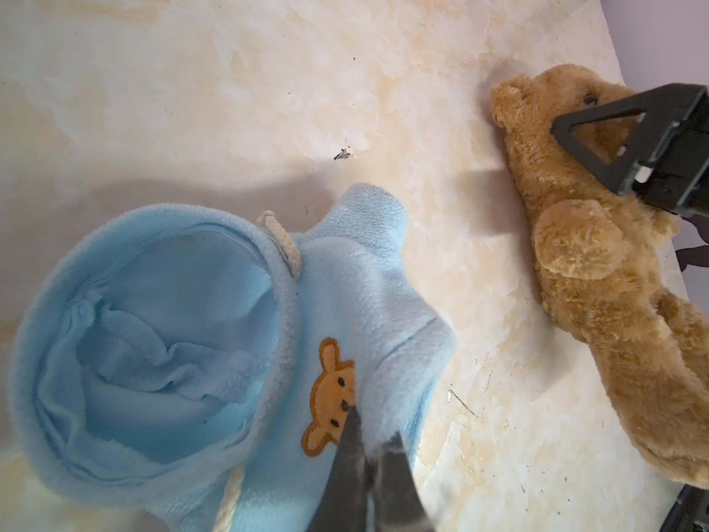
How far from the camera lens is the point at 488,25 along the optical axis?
1.022 feet

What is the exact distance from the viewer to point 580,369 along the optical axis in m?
0.30

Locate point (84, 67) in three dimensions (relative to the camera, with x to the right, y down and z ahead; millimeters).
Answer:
(-132, -91, 147)

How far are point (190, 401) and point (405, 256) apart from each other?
15.1 centimetres

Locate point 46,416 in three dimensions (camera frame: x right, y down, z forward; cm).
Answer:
(-11.5, 5.3, 11.9)

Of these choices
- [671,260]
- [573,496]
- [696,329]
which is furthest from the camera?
[671,260]

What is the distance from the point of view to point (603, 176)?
205mm

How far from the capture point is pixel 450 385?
22.1cm

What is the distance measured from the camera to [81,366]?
0.13 meters

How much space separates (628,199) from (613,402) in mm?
150

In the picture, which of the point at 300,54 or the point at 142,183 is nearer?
the point at 142,183

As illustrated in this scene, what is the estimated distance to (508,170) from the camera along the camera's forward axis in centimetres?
28.9

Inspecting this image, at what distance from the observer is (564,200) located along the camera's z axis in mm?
246

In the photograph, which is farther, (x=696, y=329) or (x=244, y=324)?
(x=696, y=329)

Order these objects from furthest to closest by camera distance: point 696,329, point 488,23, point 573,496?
1. point 488,23
2. point 573,496
3. point 696,329

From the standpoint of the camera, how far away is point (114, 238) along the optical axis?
123 millimetres

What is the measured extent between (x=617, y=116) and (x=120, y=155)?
0.32m

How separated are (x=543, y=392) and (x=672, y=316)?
11.5 centimetres

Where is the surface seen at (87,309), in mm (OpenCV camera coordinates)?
(-111, 17, 129)

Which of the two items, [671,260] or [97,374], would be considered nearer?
[97,374]

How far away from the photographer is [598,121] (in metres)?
0.21

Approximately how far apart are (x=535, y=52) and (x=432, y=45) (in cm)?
18.6

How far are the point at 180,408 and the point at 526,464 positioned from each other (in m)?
0.26
